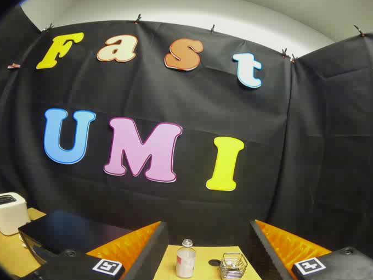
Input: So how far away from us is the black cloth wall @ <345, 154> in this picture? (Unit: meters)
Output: 0.582
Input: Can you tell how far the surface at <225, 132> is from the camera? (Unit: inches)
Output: 35.3
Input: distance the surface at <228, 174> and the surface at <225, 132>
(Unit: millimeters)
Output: 241
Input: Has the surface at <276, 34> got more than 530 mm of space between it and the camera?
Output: yes
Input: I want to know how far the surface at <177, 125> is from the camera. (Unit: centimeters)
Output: 86.9
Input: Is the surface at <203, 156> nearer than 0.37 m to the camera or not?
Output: no
